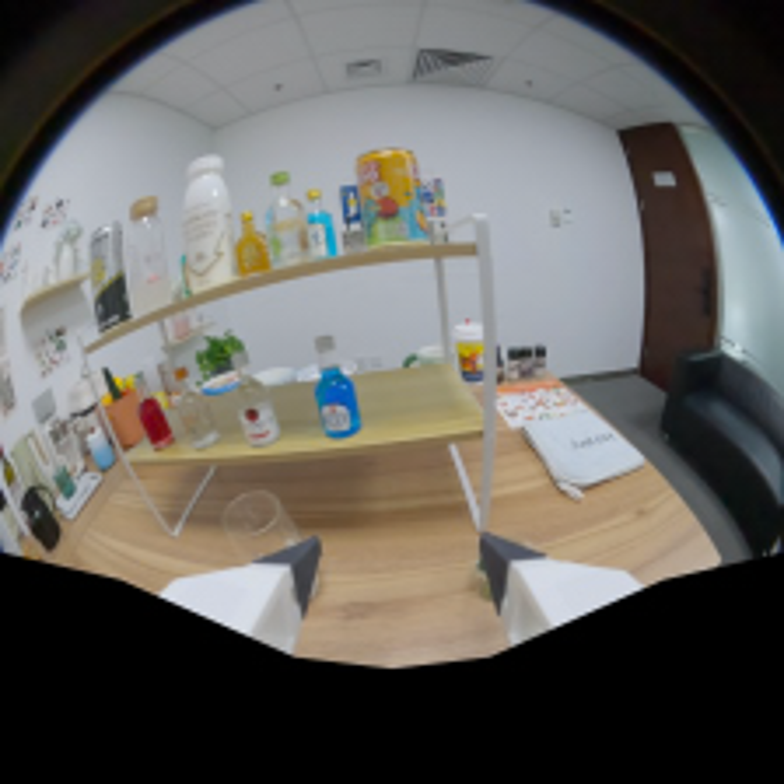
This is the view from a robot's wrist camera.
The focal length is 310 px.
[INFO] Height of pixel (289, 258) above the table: 337 millimetres.
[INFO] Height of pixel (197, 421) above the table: 196 millimetres.
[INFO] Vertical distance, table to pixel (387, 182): 389 millimetres.
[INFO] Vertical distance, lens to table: 318 millimetres.
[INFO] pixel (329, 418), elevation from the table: 184 millimetres.
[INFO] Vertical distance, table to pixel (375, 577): 0 millimetres.
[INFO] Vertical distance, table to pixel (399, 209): 363 millimetres.
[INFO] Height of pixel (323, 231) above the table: 369 millimetres.
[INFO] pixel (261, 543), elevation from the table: 123 millimetres.
